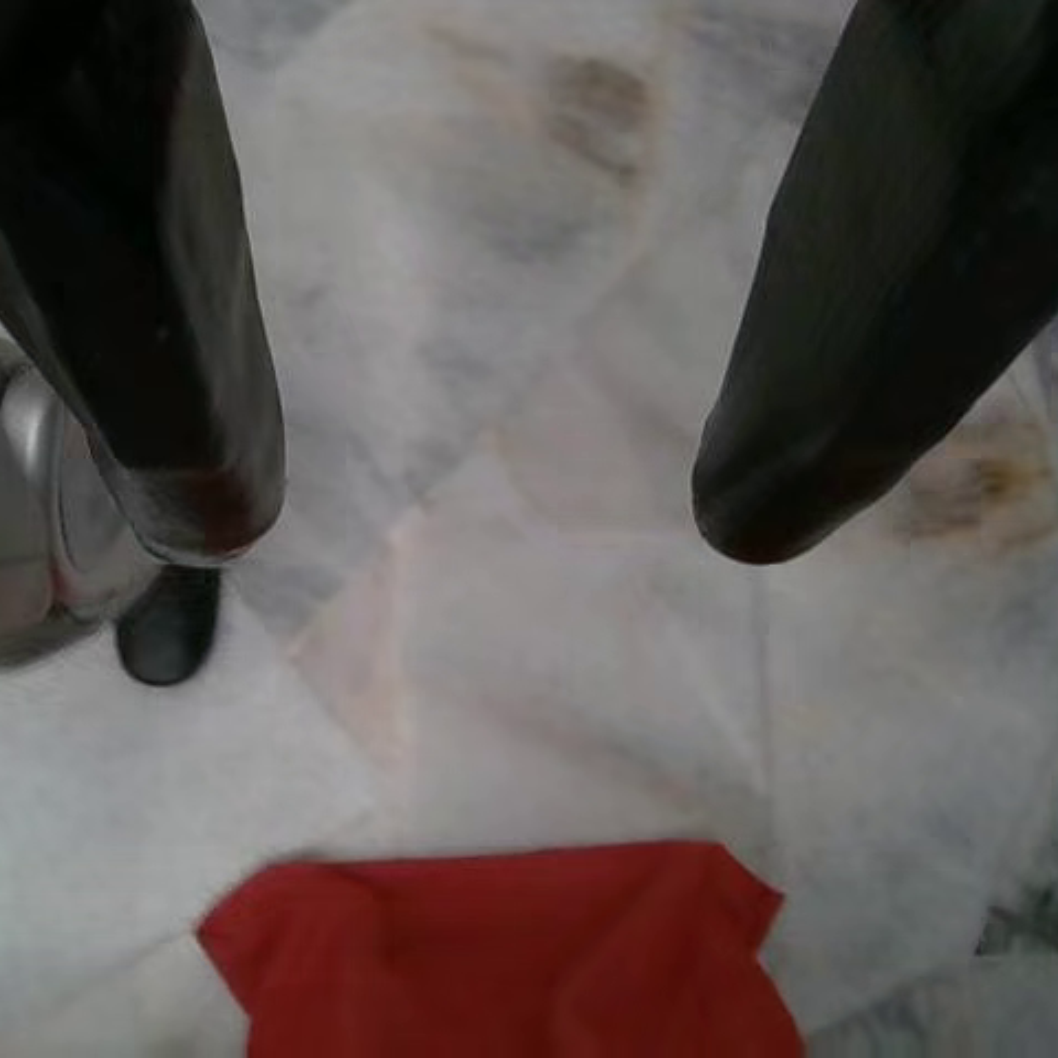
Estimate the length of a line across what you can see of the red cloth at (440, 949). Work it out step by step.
Actual size ≈ 35.9 cm
Opposite edges: (206, 949), (757, 949)
Apparent size = 757 - 206 = 551 px
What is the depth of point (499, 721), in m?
0.612
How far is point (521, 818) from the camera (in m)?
0.602
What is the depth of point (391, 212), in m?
0.660
